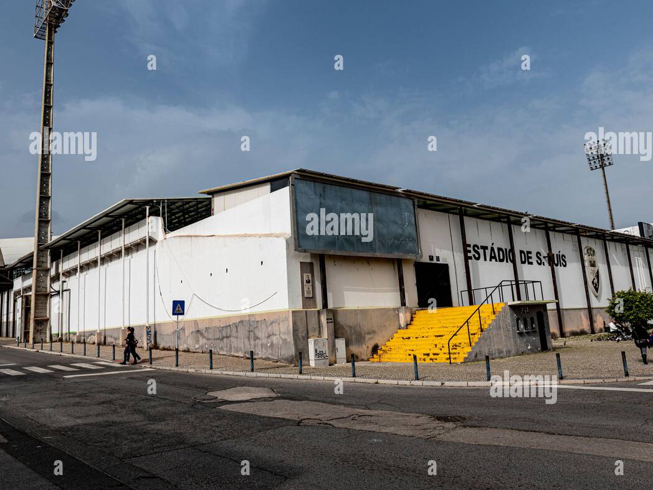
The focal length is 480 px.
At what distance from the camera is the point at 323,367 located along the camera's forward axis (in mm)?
21034

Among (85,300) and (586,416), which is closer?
(586,416)

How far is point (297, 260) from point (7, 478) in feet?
55.1

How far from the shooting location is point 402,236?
1066 inches

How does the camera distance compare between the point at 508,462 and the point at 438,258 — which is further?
the point at 438,258

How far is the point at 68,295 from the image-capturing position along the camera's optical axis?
1770 inches

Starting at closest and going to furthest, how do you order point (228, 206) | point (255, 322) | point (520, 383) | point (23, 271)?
1. point (520, 383)
2. point (255, 322)
3. point (228, 206)
4. point (23, 271)

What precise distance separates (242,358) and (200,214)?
16.9m

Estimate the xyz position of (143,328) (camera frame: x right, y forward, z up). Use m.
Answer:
(-12.42, 33.00, -5.68)

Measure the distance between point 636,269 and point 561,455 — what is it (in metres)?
50.5

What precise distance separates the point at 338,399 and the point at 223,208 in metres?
18.2

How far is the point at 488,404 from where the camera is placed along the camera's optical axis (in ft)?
35.4

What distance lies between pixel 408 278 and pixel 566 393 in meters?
15.8

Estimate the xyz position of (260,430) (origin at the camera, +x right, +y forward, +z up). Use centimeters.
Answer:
(-121, 888, -344)

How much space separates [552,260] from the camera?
3803cm

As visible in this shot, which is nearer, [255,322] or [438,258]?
[255,322]

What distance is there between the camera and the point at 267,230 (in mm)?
24219

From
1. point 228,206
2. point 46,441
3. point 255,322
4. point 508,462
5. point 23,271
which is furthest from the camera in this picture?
point 23,271

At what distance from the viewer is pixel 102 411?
11.2m

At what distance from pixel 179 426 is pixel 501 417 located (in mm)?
6307

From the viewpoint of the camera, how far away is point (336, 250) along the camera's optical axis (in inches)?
940

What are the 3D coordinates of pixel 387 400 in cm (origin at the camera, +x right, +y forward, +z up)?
(156, 1206, -394)

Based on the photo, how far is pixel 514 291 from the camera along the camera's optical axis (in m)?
34.4
